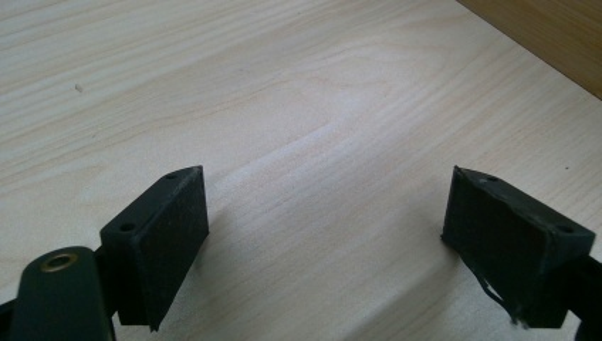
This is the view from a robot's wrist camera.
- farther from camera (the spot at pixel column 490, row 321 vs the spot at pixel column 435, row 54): spot at pixel column 435, row 54
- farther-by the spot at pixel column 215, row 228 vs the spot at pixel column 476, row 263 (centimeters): 2
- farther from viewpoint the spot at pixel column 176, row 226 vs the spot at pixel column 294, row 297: spot at pixel column 294, row 297
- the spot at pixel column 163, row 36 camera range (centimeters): 15
